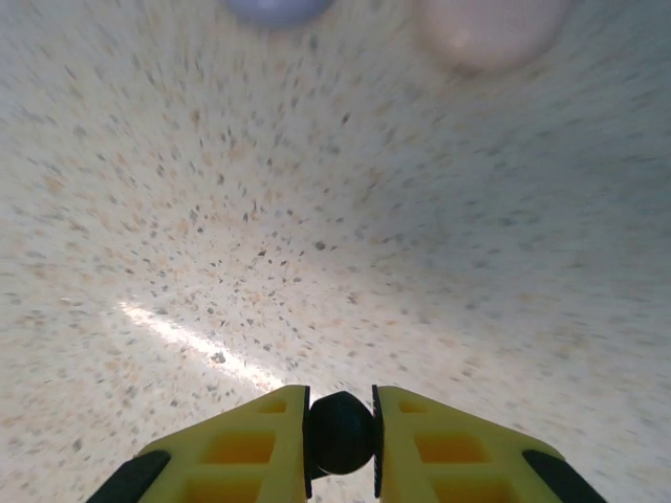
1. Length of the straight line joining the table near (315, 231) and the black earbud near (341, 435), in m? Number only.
0.087
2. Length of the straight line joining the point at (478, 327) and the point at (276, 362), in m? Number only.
0.081
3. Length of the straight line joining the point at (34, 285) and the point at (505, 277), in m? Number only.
0.190
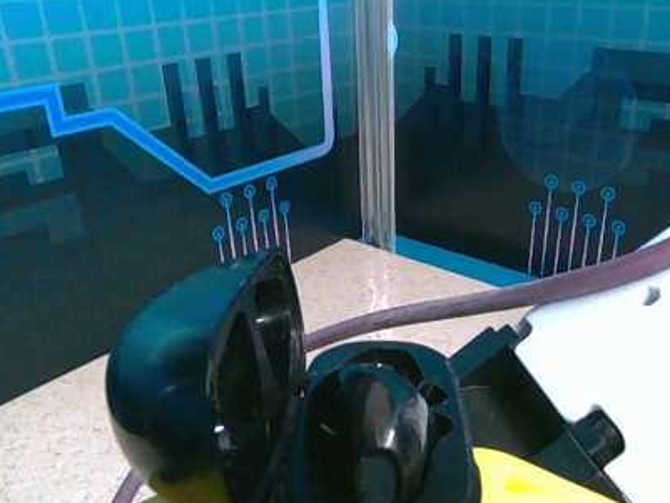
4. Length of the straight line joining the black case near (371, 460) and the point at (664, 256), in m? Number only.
0.134
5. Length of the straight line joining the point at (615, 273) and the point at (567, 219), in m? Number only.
0.676
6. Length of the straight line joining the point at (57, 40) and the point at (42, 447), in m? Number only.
0.376
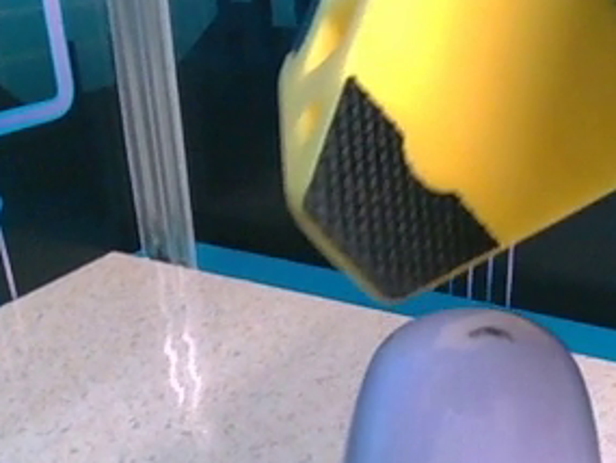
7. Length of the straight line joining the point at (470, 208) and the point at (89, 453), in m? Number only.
0.510
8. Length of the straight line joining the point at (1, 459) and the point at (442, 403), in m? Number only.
0.547
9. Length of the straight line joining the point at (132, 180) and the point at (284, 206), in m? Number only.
0.154
